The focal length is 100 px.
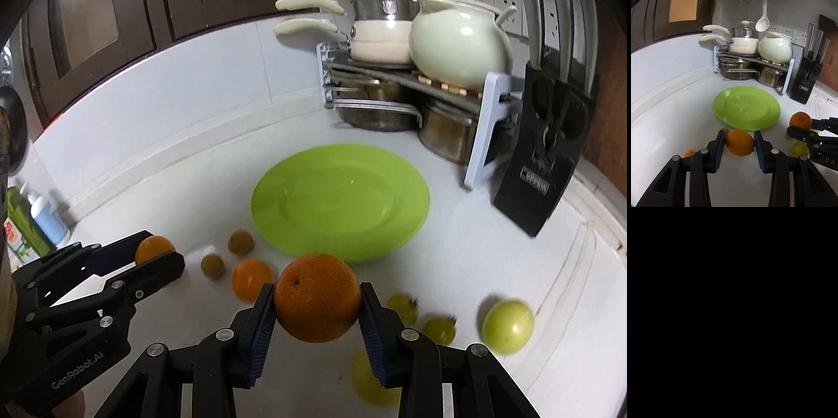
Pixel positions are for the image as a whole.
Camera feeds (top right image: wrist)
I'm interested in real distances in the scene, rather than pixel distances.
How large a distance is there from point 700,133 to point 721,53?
405mm

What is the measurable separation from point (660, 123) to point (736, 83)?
369 mm

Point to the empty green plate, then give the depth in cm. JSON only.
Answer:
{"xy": [747, 107], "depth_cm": 32.1}

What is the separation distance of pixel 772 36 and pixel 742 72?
0.206 m

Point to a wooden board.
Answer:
[836,55]

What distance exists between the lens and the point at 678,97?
1.203 feet

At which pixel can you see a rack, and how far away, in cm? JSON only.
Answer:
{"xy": [762, 62], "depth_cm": 36.4}

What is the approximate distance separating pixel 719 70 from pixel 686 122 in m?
0.384

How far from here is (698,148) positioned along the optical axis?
0.675ft

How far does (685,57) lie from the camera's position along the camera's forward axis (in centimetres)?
38.4

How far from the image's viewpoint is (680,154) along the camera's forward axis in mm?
187

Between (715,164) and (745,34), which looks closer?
(715,164)

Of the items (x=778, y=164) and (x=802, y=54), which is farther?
(x=802, y=54)

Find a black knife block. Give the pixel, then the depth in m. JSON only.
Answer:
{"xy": [805, 83], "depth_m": 0.319}

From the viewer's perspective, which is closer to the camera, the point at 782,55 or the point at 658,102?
the point at 782,55

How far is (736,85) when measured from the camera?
45.5cm

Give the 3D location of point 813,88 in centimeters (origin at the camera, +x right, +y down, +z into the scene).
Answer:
(45.6, -9.5, 42.7)

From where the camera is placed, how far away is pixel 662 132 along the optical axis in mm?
229

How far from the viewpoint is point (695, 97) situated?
370 millimetres

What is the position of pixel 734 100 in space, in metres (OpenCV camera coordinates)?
(0.000, -0.009, 0.347)

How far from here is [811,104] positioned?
0.362 metres
